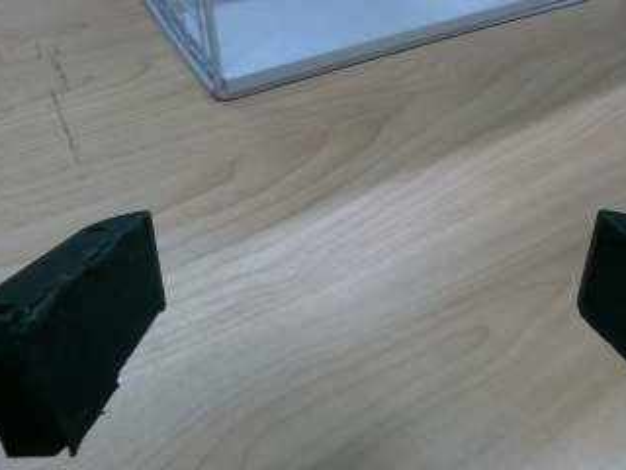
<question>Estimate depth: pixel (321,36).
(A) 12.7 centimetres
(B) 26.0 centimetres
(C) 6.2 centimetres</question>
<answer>(B) 26.0 centimetres</answer>
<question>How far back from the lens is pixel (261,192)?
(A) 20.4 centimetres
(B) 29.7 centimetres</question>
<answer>(A) 20.4 centimetres</answer>
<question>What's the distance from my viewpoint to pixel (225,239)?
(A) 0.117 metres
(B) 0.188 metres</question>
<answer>(B) 0.188 metres</answer>
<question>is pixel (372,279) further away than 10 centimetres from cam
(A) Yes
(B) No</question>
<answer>(A) Yes</answer>
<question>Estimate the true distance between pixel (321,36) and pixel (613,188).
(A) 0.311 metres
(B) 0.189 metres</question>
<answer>(B) 0.189 metres</answer>
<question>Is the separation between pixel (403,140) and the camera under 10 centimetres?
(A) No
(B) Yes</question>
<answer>(A) No</answer>
